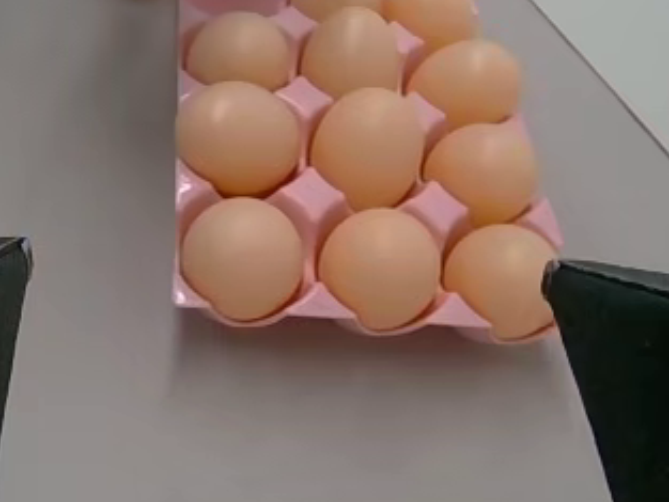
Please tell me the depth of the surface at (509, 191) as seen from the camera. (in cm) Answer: 31 cm.
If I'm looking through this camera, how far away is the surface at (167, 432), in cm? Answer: 25 cm.
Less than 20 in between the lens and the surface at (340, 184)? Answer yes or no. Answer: Yes.
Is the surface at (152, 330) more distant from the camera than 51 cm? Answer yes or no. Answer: No.
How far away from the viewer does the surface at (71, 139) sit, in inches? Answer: 13 in.
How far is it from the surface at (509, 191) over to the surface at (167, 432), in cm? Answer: 15 cm.
